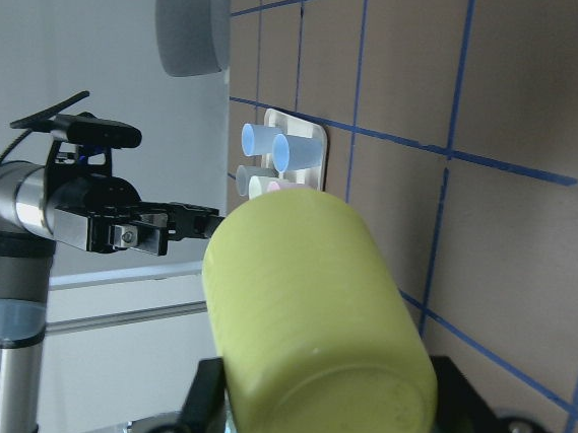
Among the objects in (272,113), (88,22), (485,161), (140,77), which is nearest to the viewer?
(485,161)

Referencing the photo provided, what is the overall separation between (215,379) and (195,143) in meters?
2.27

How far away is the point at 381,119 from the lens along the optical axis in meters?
0.77

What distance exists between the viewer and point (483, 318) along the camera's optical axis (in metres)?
0.61

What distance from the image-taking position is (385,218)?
784 millimetres

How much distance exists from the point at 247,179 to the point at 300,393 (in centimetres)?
102.8

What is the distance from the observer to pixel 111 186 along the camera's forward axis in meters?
0.45

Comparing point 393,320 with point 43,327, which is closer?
point 393,320

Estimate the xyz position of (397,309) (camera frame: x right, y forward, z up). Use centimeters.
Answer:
(3.1, 13.3, -2.6)

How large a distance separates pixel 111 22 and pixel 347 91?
1581 mm

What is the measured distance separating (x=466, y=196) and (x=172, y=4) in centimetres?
172.1

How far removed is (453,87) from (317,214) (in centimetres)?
54.3

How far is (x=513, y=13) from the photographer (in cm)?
53.5

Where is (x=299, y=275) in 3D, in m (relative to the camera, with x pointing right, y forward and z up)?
(0.003, 0.135, -0.017)

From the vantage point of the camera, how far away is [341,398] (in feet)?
0.40

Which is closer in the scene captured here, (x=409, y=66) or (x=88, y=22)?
(x=409, y=66)

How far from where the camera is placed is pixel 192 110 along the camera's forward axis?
227.2 centimetres

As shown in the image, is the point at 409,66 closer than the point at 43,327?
No

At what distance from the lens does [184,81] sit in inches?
87.15

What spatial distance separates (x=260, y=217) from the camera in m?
0.16

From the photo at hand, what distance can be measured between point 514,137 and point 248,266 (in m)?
0.50

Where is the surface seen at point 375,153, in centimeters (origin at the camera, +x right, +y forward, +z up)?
(14.5, 79.4, 10.6)

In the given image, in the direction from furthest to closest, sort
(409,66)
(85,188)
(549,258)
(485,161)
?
(409,66) > (485,161) > (549,258) > (85,188)
